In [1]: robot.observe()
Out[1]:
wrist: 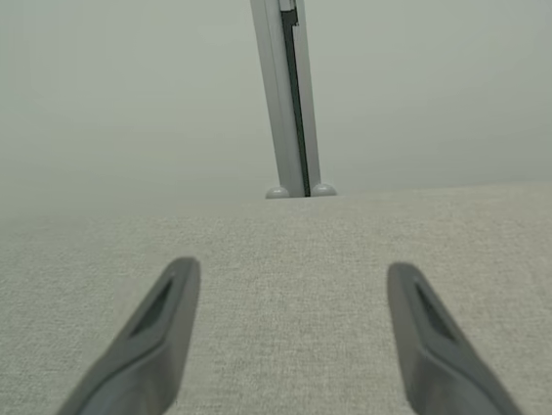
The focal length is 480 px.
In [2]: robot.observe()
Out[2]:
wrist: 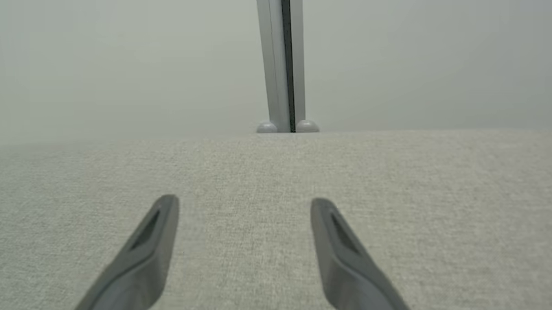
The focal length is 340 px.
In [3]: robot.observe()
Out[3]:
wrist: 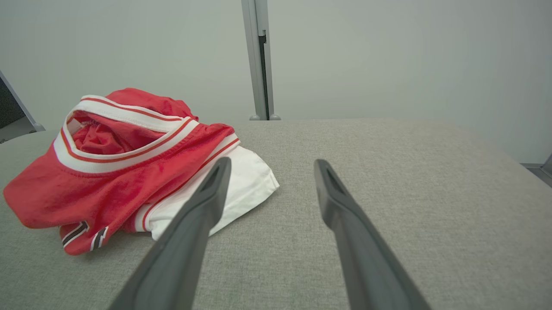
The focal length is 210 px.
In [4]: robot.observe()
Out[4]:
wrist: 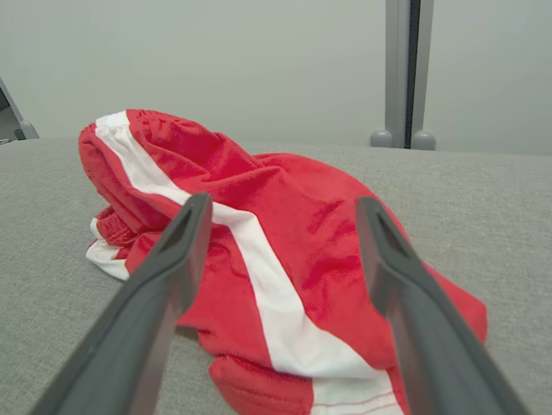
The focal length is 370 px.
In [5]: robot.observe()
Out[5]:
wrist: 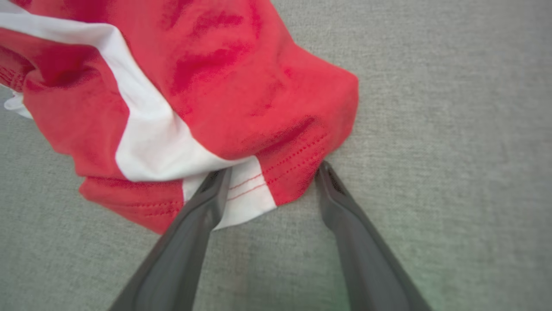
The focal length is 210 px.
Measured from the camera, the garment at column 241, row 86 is 9.2 cm away.
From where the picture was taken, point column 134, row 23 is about 10.7 cm away.
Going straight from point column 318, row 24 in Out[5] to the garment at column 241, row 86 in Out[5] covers 8.1 cm.
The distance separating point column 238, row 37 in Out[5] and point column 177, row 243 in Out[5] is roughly 10.1 cm.
